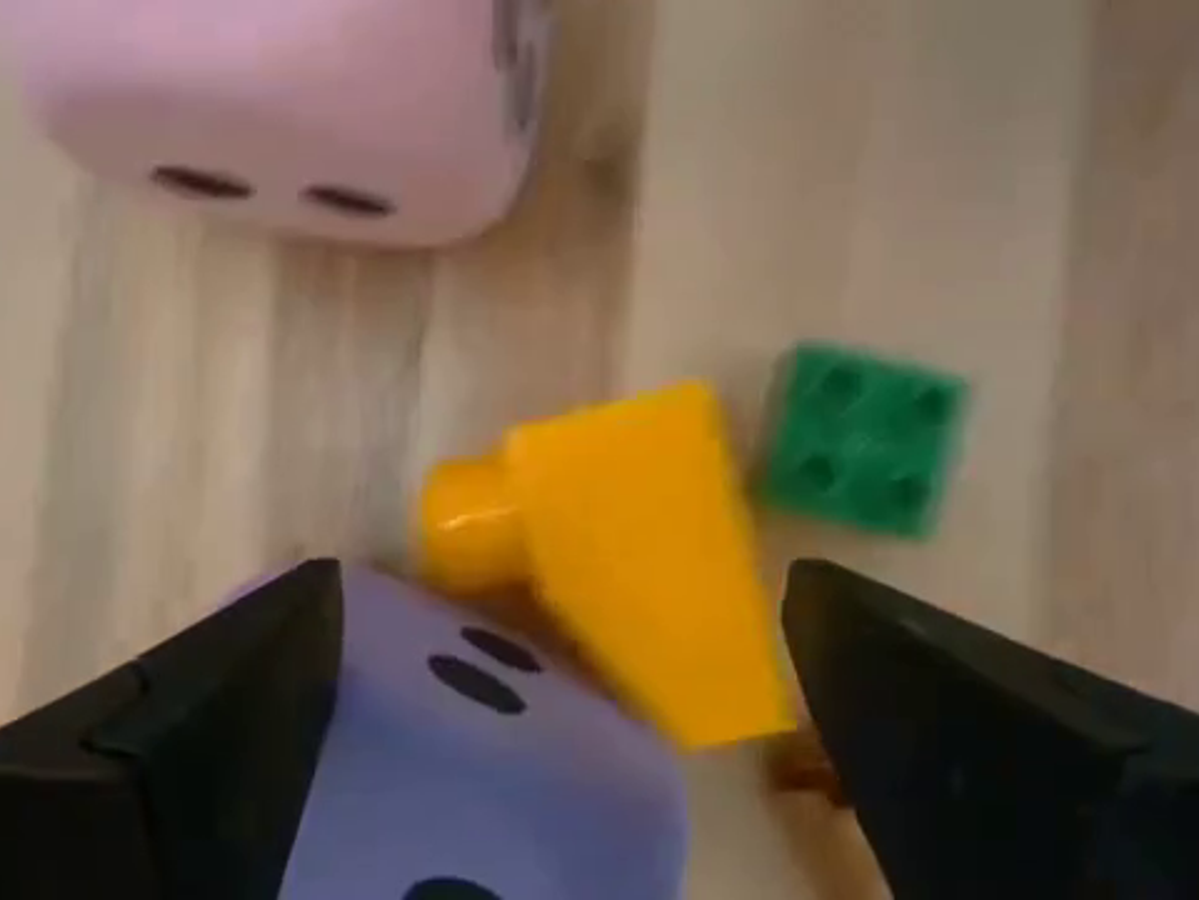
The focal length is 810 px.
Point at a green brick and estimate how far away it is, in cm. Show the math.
Pixel: (865, 438)
Endpoints: (769, 419), (952, 460)
Apparent size = √((952 − 769)² + (460 − 419)²) = 188 px
True size ≈ 3.4 cm
Depth = focal length × true size ÷ apparent size = 810 × 3.4 ÷ 188 = 14.6 cm
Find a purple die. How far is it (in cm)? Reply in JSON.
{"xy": [475, 748], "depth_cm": 10.0}
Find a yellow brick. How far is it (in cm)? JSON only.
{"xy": [635, 588], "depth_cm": 14.1}
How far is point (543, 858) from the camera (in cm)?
9.6
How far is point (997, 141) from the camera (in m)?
0.167
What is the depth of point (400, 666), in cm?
11.1
